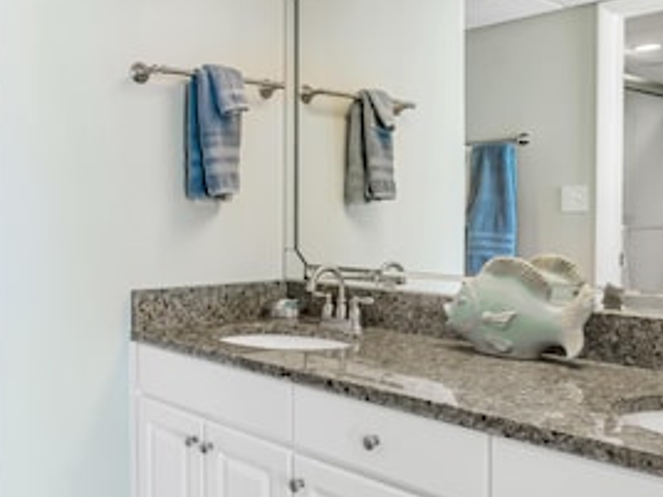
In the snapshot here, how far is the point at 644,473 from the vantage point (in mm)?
1180

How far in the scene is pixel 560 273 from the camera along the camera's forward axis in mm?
1931

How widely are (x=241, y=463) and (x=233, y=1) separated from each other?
4.60 ft

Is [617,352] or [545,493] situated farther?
[617,352]

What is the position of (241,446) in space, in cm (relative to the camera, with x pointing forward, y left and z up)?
(181, 21, -46)

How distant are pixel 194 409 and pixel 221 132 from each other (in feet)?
2.55

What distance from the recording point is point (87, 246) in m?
2.04

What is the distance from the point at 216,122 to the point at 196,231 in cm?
34

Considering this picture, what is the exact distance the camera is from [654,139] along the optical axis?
6.28ft

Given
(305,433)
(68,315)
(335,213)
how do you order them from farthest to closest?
(335,213) > (68,315) > (305,433)

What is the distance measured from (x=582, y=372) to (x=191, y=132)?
3.92 feet

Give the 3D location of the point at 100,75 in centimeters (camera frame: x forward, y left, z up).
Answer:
(205, 63, 47)

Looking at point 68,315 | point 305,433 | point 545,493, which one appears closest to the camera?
point 545,493

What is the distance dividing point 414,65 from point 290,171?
0.51 metres

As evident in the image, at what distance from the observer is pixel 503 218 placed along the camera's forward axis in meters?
2.14

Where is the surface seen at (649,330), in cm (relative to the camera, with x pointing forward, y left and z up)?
(181, -66, -17)

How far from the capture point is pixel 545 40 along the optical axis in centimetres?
208

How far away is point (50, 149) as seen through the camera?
196 centimetres

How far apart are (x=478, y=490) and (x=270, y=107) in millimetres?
1499

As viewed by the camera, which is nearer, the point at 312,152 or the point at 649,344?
the point at 649,344

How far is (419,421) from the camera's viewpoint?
1.46m

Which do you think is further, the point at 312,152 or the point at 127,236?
the point at 312,152

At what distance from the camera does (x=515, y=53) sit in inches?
83.8
